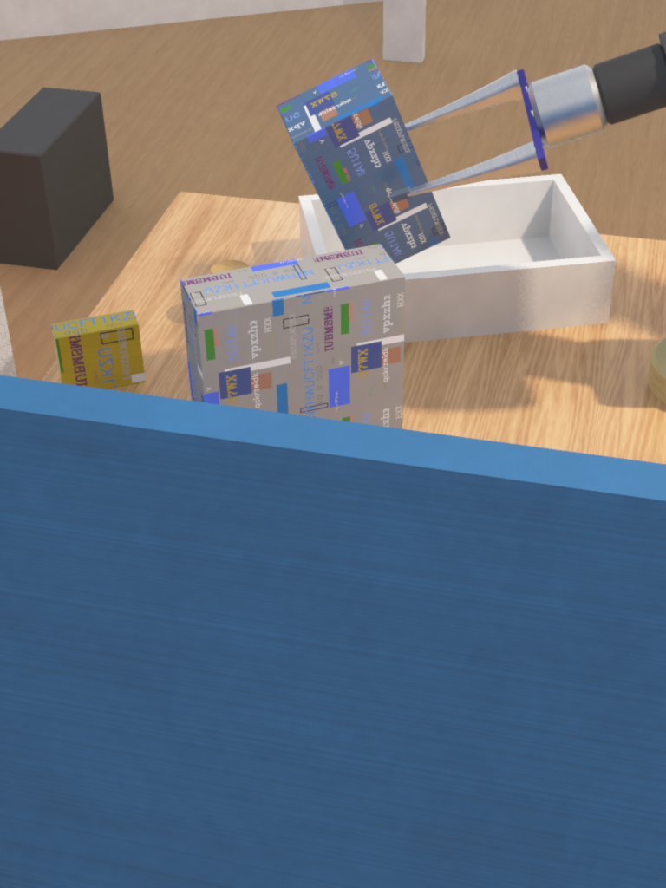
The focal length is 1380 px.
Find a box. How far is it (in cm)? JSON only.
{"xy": [100, 350], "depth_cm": 134.1}
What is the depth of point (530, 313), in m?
1.431
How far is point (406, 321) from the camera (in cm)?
141.4
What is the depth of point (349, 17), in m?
4.452
